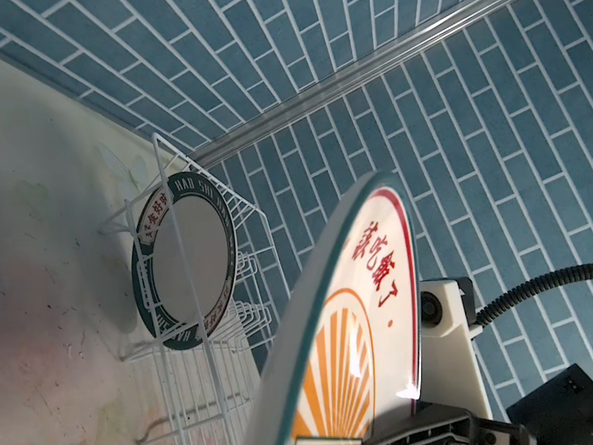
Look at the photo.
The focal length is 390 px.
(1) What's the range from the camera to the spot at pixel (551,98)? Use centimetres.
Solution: Around 70.7 cm.
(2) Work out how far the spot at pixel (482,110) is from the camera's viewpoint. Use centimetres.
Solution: Around 73.4 cm.
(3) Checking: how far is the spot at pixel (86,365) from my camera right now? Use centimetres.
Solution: Around 36.2 cm.
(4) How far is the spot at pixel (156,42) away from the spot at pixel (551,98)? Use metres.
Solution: Around 0.658 m.
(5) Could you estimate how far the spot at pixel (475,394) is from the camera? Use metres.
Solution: Around 0.216 m.
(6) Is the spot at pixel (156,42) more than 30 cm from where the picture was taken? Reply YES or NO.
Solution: YES.
